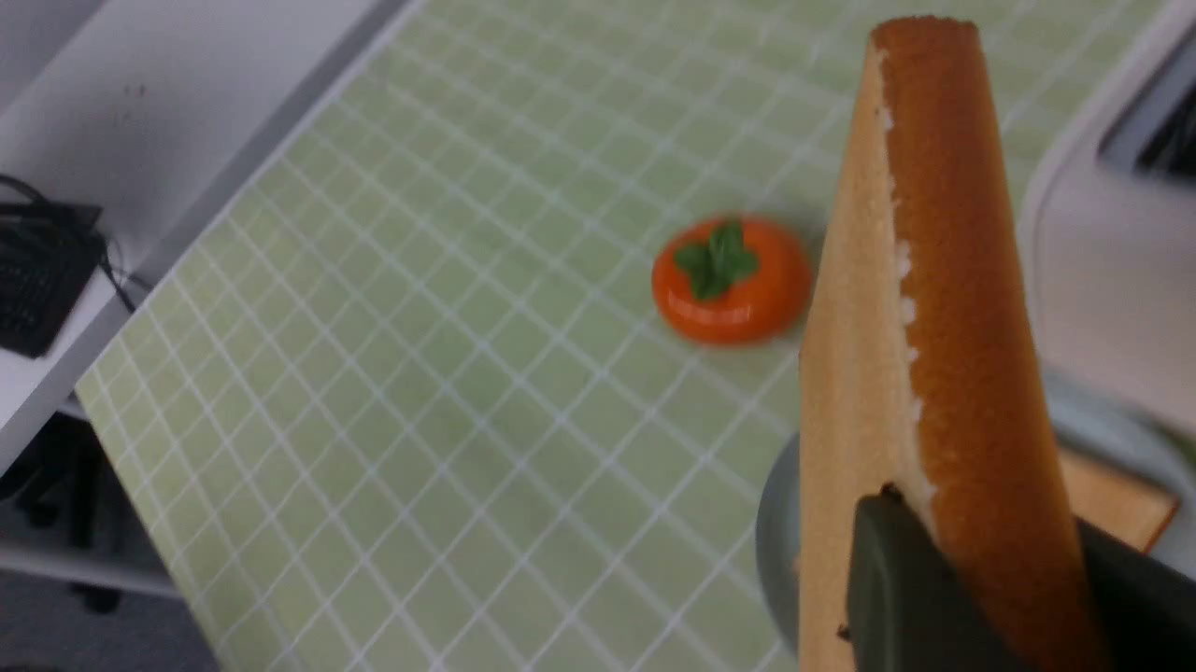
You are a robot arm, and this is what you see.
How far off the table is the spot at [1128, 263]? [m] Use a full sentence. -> Relative to the table, the height of the spot at [1128, 263] is 0.152 metres.
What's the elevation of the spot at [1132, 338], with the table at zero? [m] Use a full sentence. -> Relative to the table, the height of the spot at [1132, 338] is 0.136 metres.
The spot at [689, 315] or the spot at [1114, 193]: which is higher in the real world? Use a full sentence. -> Of the spot at [689, 315] and the spot at [1114, 193], the spot at [1114, 193] is higher.
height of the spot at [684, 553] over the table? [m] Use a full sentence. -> Measured up from the table, the spot at [684, 553] is at 0.000 metres.
